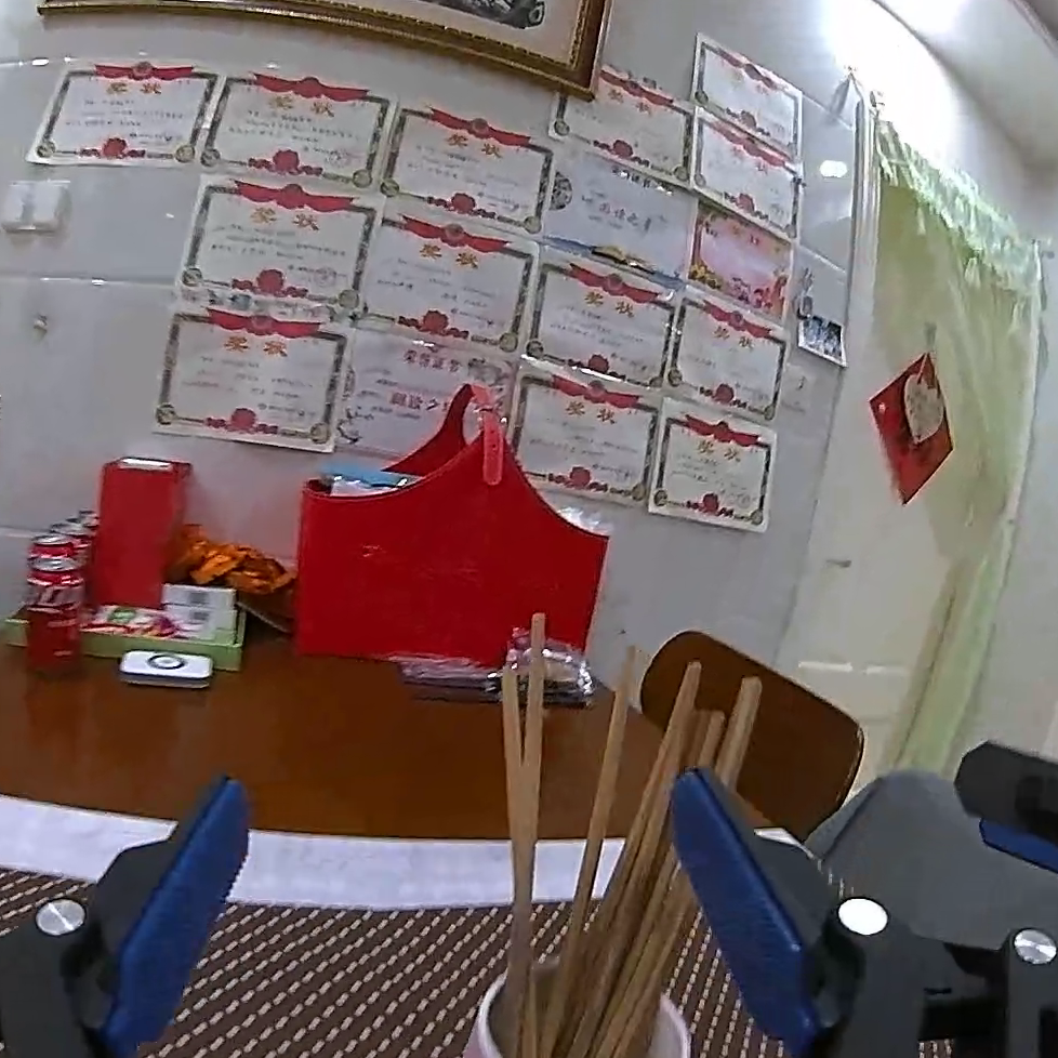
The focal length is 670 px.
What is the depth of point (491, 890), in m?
0.44
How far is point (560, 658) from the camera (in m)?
0.89
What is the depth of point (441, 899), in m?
0.42
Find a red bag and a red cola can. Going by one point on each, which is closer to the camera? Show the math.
Red bag: at (448, 564), depth ≈ 85.5 cm
Red cola can: at (57, 579), depth ≈ 60.6 cm
Comparison: 60.6 < 85.5
Closer to the camera: red cola can
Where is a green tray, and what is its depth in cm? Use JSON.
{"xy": [105, 647], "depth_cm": 68.0}
